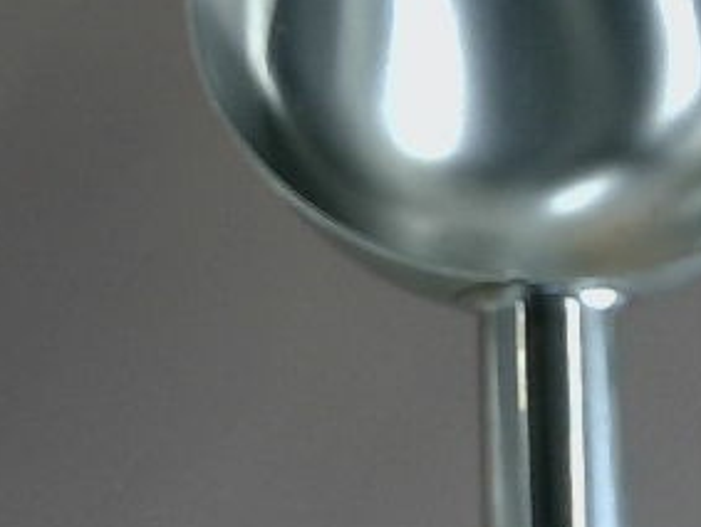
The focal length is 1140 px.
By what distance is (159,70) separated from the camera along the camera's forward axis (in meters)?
0.388

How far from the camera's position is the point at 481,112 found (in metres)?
0.124

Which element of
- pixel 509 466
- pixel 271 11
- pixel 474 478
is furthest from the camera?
pixel 474 478

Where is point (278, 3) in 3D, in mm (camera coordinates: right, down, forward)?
(-8, -30, 132)

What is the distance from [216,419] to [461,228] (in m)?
0.270

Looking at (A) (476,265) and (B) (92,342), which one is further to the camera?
(B) (92,342)

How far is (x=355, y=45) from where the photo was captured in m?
0.128

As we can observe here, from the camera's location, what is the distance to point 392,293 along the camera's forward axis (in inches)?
15.02

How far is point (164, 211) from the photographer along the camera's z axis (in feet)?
1.267

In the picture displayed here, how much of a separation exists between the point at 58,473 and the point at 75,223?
0.081 metres

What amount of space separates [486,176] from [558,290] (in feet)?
0.051

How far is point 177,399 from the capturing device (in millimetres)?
384

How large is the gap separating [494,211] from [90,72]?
0.291m

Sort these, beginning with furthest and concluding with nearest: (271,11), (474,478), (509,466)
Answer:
1. (474,478)
2. (271,11)
3. (509,466)

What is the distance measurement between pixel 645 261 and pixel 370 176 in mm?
31

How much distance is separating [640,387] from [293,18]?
272 mm

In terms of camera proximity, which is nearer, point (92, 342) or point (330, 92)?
point (330, 92)

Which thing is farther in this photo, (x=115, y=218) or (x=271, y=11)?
(x=115, y=218)

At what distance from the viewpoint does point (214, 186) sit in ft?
1.264

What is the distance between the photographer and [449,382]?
378mm

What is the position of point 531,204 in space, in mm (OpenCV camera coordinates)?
(20, -6, 123)

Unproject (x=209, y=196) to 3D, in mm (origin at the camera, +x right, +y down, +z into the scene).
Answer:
(-46, -22, 385)

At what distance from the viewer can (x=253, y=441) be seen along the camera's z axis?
382 millimetres
